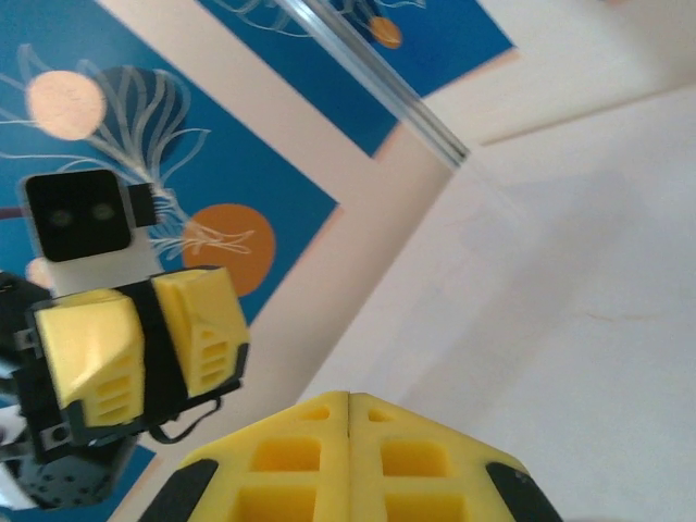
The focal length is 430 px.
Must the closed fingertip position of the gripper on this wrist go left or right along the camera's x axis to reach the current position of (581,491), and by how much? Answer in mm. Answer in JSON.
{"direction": "right", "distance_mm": 161}

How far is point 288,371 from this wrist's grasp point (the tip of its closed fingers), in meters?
0.716

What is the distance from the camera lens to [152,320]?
204 mm

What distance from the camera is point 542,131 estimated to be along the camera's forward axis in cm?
64.6

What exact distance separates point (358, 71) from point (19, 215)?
0.605 meters

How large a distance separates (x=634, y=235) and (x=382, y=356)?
342 mm

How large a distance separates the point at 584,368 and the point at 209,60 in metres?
0.700

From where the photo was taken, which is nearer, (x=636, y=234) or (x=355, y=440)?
(x=355, y=440)

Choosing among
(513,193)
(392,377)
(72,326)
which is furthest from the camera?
(513,193)

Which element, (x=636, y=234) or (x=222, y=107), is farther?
(x=222, y=107)

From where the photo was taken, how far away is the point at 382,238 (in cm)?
83.4

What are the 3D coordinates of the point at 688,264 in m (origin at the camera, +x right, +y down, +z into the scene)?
(0.270, 0.003, 0.333)

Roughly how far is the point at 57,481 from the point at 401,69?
75.2cm

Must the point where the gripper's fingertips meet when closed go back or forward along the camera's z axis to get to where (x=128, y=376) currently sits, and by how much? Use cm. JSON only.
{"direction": "forward", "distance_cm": 5.1}

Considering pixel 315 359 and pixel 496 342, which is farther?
pixel 315 359

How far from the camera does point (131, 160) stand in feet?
2.227

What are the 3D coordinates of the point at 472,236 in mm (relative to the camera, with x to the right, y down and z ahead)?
(182, -35, 615)

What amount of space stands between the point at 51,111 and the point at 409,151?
60.6 centimetres

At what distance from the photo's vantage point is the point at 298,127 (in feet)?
2.515

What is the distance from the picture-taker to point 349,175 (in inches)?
31.69

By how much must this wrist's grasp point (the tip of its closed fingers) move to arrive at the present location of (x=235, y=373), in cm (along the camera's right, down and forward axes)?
(-5.1, 1.7, 9.6)

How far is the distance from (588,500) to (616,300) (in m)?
0.165

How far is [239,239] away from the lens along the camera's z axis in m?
0.741

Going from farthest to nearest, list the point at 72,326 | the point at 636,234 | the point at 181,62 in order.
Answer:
1. the point at 181,62
2. the point at 636,234
3. the point at 72,326

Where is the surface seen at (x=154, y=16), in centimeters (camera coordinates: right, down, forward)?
(-30.6, -39.2, 67.9)

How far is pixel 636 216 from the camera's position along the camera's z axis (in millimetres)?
403

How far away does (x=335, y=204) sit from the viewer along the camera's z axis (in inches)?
31.41
